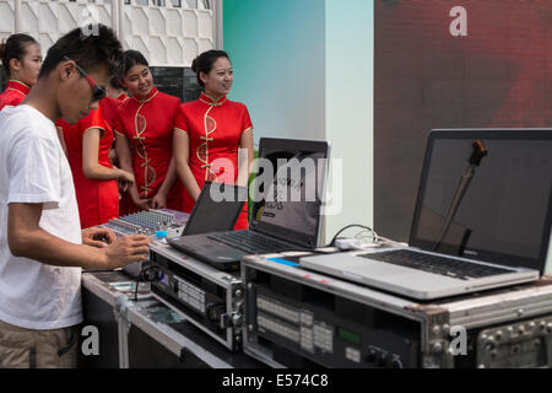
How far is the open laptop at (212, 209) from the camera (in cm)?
182.7
